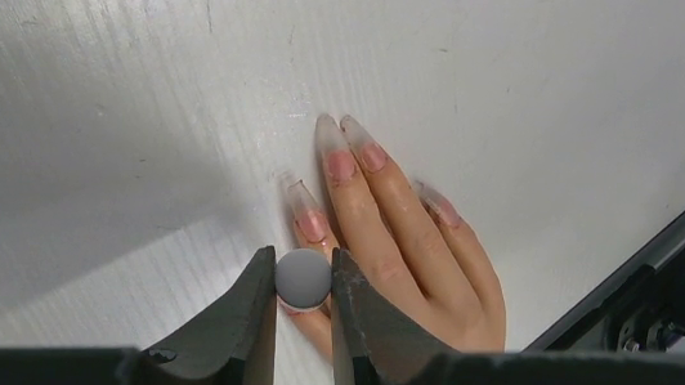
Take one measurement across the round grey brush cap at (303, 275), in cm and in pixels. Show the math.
Actual size ≈ 1.6 cm
Edges: (303, 249), (303, 310)
Apparent size = 310 - 249 = 61 px
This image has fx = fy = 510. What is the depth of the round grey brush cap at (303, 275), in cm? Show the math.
Depth = focal length * actual size / apparent size = 510 * 1.6 / 61 = 13.4 cm
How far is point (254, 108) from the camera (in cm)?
15.9
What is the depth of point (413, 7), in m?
0.180
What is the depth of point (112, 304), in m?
0.157
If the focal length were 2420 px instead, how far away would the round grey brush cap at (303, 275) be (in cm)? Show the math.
Depth = focal length * actual size / apparent size = 2420 * 1.6 / 61 = 63.5 cm
